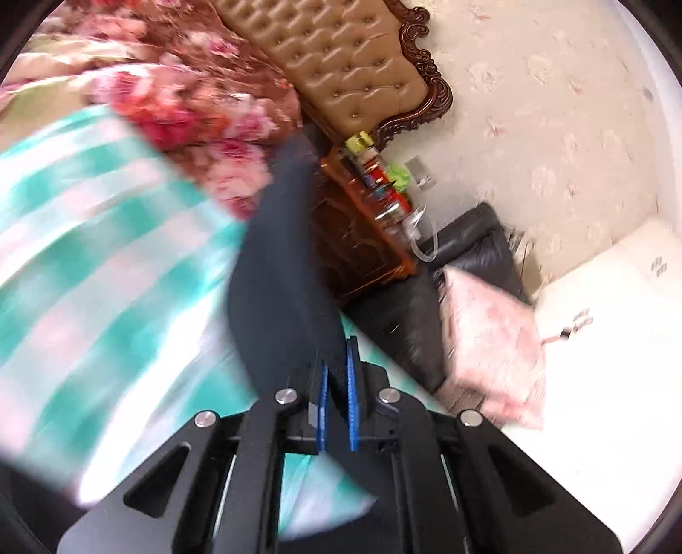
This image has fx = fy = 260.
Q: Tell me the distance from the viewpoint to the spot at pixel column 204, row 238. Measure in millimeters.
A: Close to 323 millimeters.
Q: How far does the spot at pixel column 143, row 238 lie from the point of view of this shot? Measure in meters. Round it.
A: The spot at pixel column 143, row 238 sits about 0.24 meters away.
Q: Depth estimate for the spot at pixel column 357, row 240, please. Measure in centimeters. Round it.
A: It's 93 centimeters away.
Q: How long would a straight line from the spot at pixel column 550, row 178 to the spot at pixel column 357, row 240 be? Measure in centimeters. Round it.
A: 108 centimeters or so.
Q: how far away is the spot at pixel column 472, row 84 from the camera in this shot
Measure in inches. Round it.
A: It's about 32 inches away.
